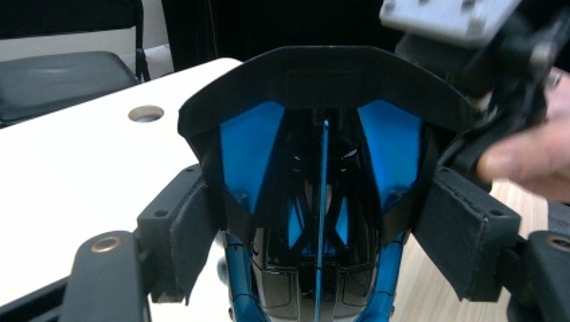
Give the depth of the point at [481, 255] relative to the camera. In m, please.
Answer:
Depth: 0.062m.
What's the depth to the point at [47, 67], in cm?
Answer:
Around 94.2cm.
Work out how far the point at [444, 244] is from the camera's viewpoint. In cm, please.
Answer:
The point at [444, 244] sits about 7.5cm away.
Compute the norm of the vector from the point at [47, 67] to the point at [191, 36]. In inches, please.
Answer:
It comes to 25.0in.
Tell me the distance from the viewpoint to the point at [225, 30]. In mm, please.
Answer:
Approximately 1371mm.
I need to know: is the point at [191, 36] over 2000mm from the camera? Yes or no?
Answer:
no
